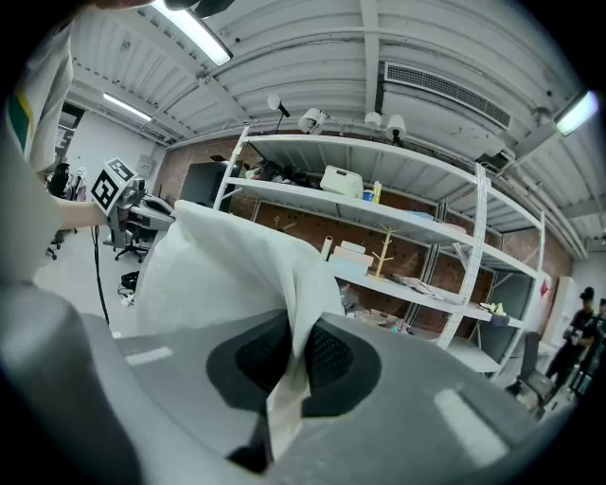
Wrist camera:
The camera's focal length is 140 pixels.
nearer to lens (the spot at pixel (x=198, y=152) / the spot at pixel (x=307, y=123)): spot at pixel (x=307, y=123)
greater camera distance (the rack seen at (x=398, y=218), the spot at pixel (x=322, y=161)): spot at pixel (x=322, y=161)
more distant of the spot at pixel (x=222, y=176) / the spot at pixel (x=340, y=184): spot at pixel (x=222, y=176)
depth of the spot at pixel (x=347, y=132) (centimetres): 144
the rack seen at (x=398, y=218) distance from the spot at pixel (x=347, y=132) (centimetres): 139
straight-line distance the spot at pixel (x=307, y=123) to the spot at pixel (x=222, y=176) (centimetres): 106
